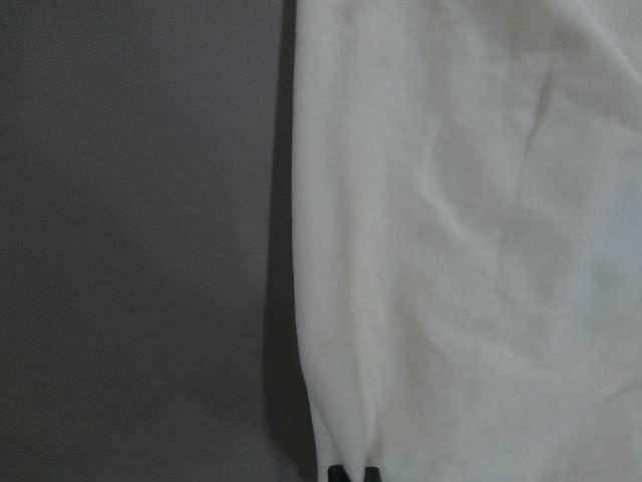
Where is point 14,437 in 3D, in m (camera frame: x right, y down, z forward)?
(-0.094, 0.059, 0.142)

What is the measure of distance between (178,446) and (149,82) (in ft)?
0.382

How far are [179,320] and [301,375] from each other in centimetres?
4.5

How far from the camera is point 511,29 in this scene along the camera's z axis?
0.163m

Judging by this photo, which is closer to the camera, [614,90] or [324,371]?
[324,371]

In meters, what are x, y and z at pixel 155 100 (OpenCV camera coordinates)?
(-0.051, -0.044, 0.144)

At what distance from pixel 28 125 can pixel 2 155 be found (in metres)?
0.011

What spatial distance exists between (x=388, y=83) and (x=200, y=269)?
0.293 feet

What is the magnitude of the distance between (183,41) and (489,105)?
107 millimetres

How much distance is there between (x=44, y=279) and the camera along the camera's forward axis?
0.141 metres

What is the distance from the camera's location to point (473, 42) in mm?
164

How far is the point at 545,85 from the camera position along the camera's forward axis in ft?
0.560

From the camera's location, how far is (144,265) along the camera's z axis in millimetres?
147

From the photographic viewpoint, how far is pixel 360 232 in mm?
159

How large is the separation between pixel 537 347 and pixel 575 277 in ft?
0.099

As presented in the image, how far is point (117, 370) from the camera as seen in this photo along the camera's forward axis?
14.7cm

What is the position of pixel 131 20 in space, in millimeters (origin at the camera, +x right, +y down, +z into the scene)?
(-57, -67, 141)

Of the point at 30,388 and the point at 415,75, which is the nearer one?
the point at 30,388

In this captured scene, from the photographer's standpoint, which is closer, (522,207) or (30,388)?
(30,388)

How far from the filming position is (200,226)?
15.0 cm

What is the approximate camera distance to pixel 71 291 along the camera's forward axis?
14.3 centimetres
